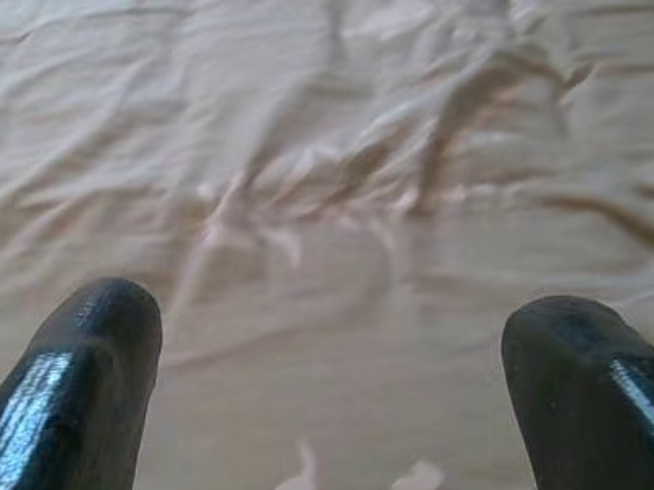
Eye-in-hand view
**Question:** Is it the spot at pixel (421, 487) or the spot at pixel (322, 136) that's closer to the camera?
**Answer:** The spot at pixel (421, 487).

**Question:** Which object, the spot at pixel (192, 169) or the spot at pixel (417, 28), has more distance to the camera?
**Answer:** The spot at pixel (417, 28).

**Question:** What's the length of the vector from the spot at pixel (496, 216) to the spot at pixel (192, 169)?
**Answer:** 202 millimeters.

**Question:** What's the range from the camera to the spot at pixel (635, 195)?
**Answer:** 409 millimeters.

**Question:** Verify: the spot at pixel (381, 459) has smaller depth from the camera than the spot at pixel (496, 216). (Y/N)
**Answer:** Y.

